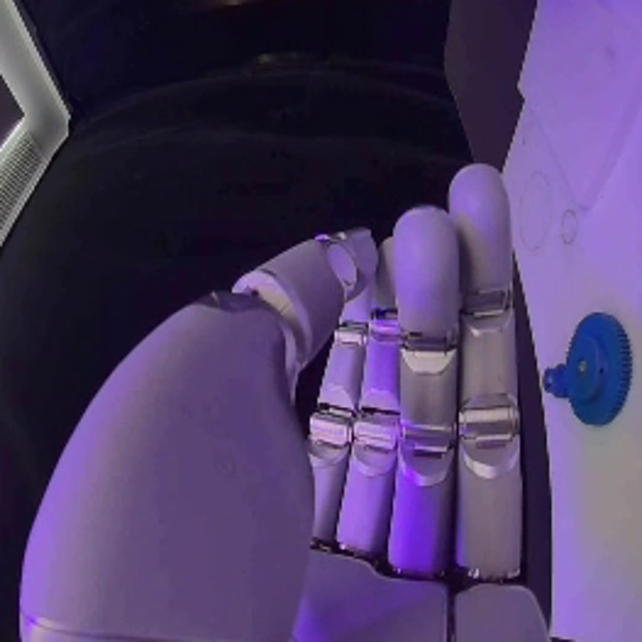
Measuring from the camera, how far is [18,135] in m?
1.01

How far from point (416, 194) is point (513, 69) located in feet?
1.27

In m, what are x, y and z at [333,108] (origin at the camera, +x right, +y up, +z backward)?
(0.046, 0.487, -0.881)

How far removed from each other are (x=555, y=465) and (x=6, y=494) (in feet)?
3.31

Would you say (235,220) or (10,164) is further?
(10,164)

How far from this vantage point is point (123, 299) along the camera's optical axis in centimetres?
68.7

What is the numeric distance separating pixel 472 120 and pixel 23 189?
1.64 meters

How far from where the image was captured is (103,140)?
1060 mm

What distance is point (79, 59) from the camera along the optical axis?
1119mm

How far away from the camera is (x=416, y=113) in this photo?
0.84m

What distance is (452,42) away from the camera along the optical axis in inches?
23.19

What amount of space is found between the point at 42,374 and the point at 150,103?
0.94 m

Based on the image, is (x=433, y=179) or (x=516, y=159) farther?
(x=433, y=179)

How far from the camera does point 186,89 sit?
1088mm

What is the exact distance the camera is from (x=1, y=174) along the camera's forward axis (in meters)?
0.95

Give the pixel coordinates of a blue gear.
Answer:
(596, 367)

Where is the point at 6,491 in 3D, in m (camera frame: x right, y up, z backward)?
(-0.743, -0.319, -0.501)

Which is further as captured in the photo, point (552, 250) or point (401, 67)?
point (401, 67)
